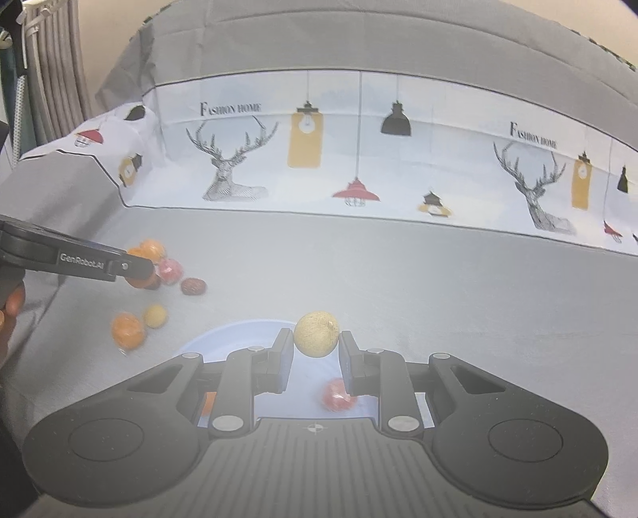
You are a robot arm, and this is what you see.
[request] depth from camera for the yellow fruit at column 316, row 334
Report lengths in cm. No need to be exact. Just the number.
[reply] 14
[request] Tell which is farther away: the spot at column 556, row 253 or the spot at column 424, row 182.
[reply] spot at column 424, row 182
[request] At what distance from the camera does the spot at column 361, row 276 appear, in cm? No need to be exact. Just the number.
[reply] 36
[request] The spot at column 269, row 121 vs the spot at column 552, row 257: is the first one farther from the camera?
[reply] Yes
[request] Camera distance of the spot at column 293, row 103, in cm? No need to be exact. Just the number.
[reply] 50
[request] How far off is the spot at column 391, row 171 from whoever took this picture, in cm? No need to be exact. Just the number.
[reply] 51
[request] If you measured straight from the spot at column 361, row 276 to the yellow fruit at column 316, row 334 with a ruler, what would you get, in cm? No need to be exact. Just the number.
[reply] 23
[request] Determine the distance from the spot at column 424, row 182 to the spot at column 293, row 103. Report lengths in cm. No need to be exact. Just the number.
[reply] 29
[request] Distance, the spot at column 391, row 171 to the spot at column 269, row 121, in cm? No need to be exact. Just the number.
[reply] 25
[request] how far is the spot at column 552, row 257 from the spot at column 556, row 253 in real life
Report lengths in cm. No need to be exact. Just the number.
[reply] 2
